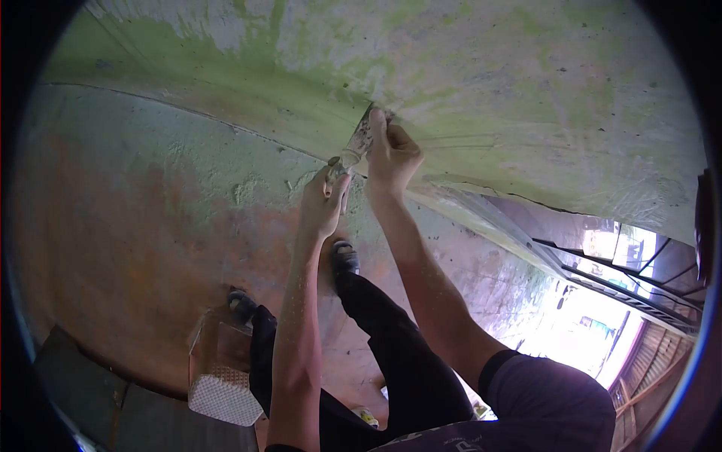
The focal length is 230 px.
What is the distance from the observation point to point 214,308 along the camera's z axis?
0.759 m

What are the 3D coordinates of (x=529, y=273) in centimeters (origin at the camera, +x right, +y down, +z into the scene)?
(172.6, 47.4, 188.3)

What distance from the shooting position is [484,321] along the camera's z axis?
65.54 inches

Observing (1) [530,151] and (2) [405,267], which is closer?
(1) [530,151]

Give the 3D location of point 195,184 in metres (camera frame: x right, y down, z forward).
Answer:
(-0.605, -0.157, 0.673)

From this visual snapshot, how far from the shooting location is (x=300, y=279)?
1.084 feet

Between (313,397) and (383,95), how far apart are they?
1.412 ft

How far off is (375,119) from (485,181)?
24.5 centimetres

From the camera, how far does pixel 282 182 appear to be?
2.650ft

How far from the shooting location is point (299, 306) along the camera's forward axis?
31.8 cm

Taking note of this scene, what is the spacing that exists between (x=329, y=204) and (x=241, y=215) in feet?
1.880

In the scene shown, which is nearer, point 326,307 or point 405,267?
point 405,267

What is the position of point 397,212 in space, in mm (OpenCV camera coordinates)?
(48, -20, 304)

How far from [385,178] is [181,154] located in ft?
2.594

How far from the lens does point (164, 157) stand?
587 mm

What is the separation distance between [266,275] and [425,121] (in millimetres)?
807

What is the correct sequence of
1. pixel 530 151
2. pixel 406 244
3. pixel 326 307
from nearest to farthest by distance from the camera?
pixel 530 151 → pixel 406 244 → pixel 326 307

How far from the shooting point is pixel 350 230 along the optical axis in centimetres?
98.4

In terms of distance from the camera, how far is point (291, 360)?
0.932ft

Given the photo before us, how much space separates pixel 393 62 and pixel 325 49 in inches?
2.71

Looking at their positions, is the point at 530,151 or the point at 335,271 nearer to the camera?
the point at 530,151

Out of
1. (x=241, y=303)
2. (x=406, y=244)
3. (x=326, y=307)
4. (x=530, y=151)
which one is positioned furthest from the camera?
(x=326, y=307)

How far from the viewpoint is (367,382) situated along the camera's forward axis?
4.037ft
